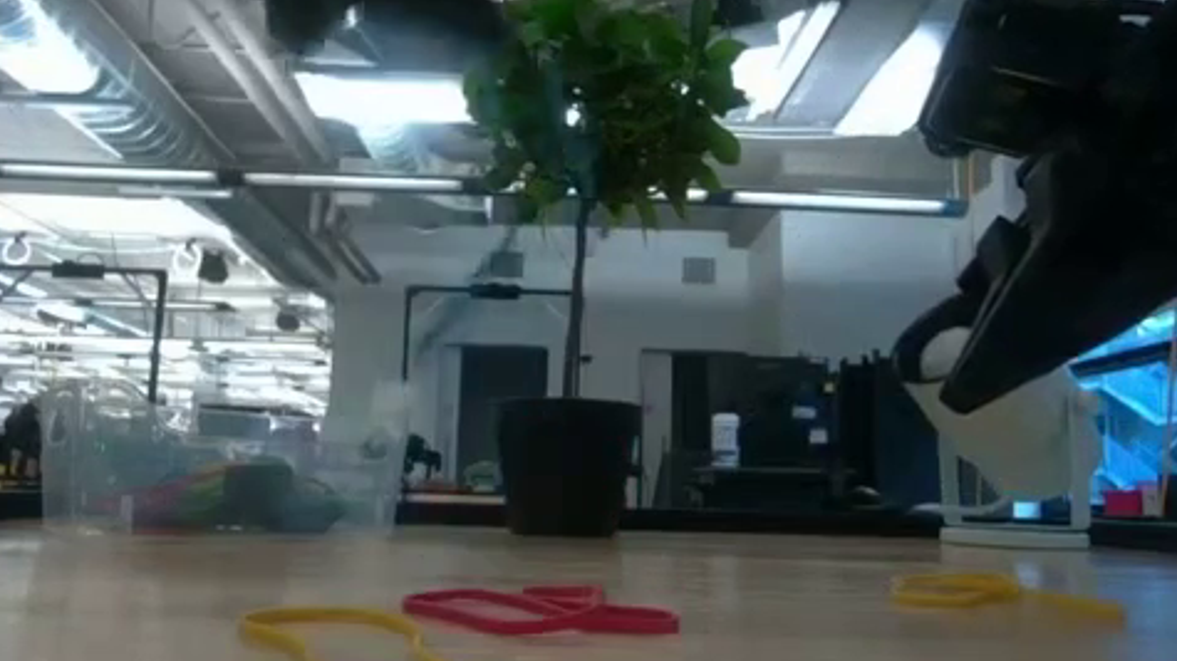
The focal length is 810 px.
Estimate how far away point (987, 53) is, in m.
0.264
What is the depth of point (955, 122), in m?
0.300
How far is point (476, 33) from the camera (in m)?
0.283
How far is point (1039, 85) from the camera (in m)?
0.267
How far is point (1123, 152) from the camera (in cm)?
23.4
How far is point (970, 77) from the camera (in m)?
0.276
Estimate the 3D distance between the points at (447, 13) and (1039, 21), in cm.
19.1
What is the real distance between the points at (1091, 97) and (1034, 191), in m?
0.033
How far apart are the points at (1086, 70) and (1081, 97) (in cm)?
0.9
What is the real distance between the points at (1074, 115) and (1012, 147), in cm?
2.9
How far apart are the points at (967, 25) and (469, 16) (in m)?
0.168
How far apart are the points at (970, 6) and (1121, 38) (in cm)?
4.7
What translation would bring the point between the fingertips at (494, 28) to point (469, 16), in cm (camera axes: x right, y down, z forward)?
-0.8, 0.0, -0.8
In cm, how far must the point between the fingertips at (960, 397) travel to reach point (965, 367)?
1.3
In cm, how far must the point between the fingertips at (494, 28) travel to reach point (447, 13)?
1.7
